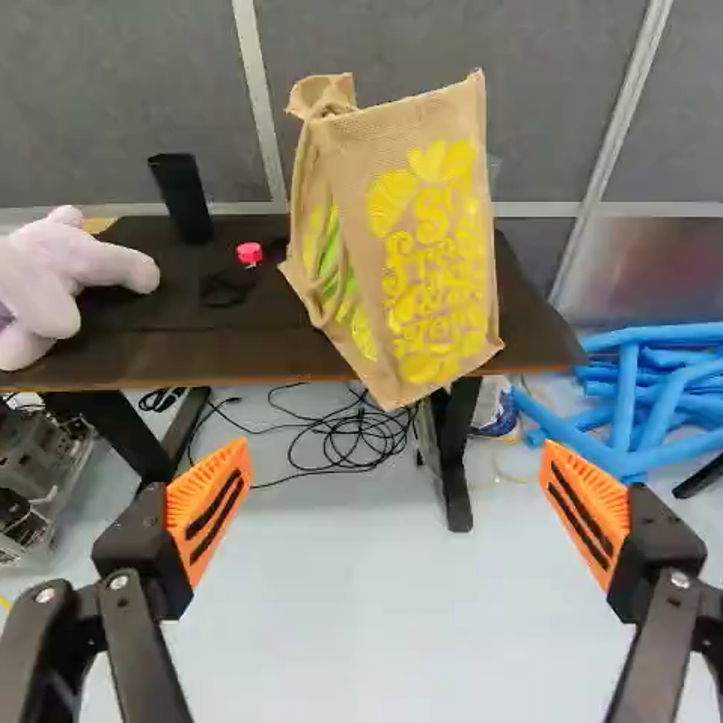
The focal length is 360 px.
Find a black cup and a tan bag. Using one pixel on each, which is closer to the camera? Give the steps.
Black cup: at (179, 195), depth: about 72.5 cm
Tan bag: at (422, 258), depth: about 38.0 cm
Comparison: 38.0 < 72.5
Answer: tan bag
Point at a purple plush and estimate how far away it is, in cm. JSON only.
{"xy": [21, 286], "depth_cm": 48.3}
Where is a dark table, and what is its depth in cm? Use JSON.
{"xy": [112, 341], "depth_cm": 56.3}
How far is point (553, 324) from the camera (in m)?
0.62
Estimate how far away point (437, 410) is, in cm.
123.3
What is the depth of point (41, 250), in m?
0.52
